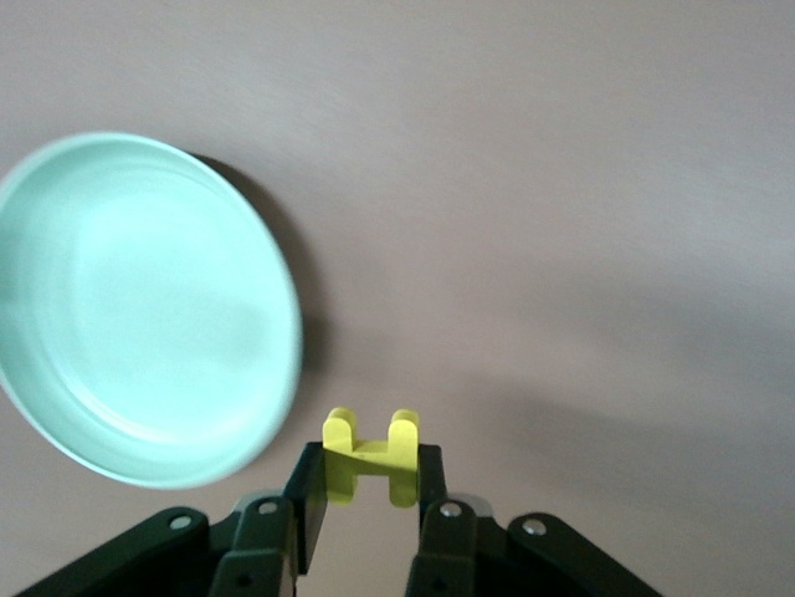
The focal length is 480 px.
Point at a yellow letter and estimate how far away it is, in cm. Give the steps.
Location: (369, 452)
Edge pixels: (326, 456), (418, 459)
Size in pixels = sqrt((418 - 326)^2 + (459 - 456)^2) = 92 px
Real size ≈ 2.9 cm
Depth = focal length * real size / size in pixels = 480 * 2.9 / 92 = 15.1 cm
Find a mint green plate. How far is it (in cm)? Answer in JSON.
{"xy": [137, 305], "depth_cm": 28.7}
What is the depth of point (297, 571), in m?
0.123
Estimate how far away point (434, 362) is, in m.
0.265
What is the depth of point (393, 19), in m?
0.235
